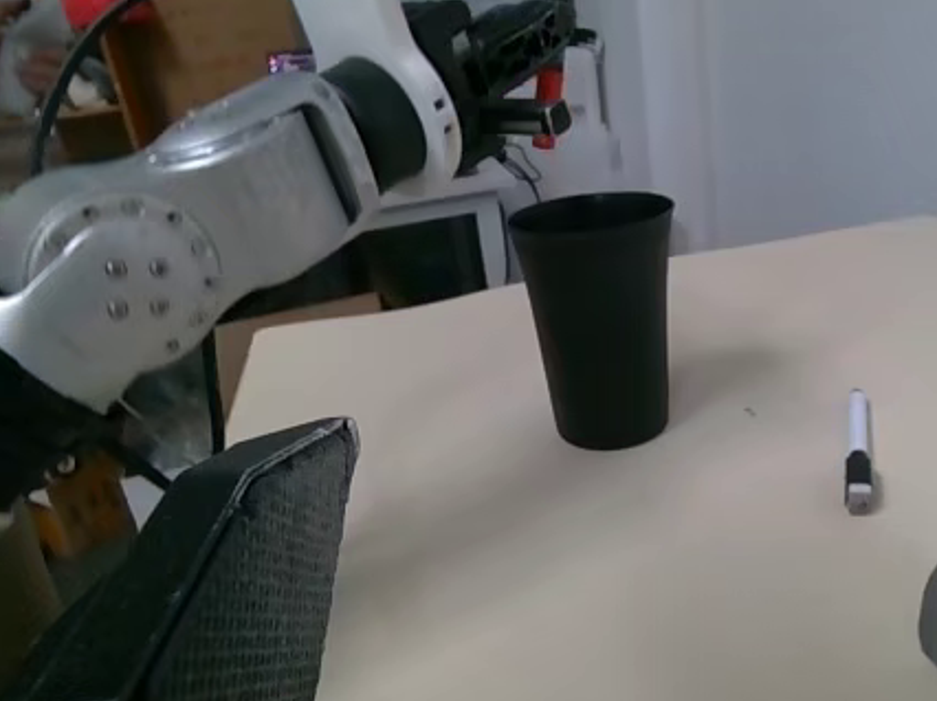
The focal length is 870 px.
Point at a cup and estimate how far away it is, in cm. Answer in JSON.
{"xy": [594, 317], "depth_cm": 38.7}
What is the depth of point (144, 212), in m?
0.242
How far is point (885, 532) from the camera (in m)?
0.329
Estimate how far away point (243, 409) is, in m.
0.512
